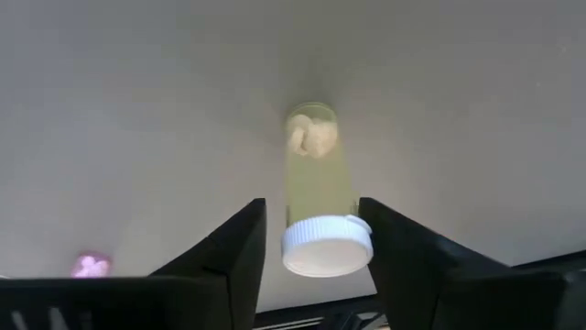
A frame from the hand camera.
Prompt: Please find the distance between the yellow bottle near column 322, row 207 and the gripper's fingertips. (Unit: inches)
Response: about 0.9 in

